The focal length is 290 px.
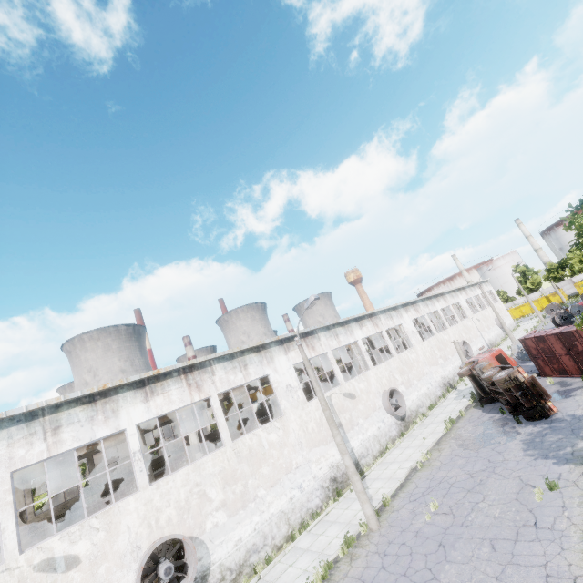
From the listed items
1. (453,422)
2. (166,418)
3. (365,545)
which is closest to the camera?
(365,545)

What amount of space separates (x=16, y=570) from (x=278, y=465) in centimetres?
1053

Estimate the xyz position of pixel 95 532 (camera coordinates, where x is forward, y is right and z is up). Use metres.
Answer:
(10.91, -7.35, -9.02)

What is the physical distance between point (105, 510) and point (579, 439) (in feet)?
65.8

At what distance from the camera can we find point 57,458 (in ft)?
72.7

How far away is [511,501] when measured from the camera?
10.8m

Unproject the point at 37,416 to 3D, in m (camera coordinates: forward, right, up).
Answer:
(11.45, -9.97, -4.92)

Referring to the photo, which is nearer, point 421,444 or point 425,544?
point 425,544

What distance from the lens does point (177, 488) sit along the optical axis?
13.0 m

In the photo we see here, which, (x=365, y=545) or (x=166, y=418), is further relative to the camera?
(x=166, y=418)

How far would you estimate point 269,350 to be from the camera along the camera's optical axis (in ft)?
63.2

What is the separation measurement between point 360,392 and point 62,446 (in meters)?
18.0

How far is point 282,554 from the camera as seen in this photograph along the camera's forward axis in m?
13.6

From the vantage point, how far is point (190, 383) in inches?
606

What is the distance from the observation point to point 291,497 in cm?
1567

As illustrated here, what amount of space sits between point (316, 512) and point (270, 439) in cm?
448

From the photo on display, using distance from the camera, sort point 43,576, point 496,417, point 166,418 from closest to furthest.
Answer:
point 43,576 → point 496,417 → point 166,418

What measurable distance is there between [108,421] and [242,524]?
7870mm

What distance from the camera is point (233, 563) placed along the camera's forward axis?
1291cm

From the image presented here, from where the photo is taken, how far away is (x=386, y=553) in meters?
10.9

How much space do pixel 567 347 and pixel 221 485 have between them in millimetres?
22996

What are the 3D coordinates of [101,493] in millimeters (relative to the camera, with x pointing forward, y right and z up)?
(24859, -16197, -17207)

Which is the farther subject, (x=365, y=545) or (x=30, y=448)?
(x=365, y=545)
